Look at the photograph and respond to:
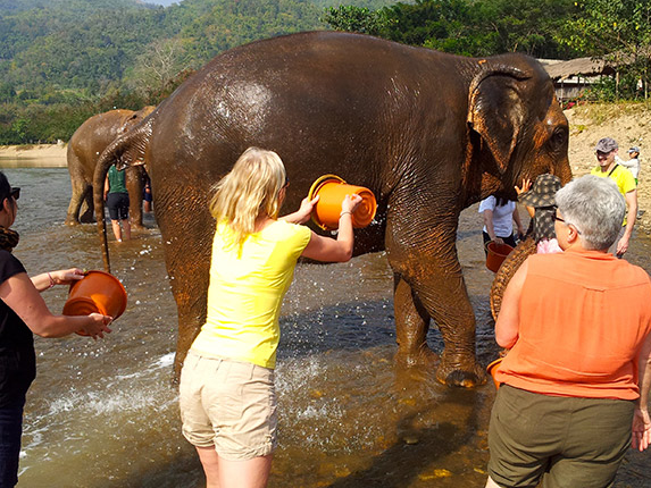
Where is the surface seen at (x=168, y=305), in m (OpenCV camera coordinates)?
(-1.98, 0.78, 7.68)

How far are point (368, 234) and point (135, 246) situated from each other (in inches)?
317

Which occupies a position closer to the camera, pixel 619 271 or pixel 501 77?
pixel 619 271

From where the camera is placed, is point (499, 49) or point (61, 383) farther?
point (499, 49)

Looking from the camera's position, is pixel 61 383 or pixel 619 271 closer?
pixel 619 271

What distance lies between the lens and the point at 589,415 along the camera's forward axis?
7.82ft

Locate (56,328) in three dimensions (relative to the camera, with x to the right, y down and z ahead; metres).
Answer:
(-1.22, 0.38, 2.74)

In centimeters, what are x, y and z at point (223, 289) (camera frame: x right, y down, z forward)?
(-42, 19, 252)

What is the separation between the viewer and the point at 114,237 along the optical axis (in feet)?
43.0

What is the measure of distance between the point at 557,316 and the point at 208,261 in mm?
2809

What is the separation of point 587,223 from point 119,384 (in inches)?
167

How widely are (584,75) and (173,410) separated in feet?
123

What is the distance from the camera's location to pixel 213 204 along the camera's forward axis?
260 cm

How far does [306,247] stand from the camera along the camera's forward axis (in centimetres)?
263

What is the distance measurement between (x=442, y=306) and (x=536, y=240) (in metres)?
1.22

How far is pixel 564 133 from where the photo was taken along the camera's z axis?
17.3 ft

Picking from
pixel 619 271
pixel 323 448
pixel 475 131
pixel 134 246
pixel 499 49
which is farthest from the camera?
pixel 499 49

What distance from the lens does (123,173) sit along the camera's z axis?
12044 mm

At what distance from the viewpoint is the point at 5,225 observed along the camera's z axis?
9.10ft

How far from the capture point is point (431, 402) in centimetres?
478

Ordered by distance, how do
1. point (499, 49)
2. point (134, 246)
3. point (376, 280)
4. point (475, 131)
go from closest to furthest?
1. point (475, 131)
2. point (376, 280)
3. point (134, 246)
4. point (499, 49)

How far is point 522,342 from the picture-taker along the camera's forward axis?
253 cm

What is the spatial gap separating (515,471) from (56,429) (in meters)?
3.41
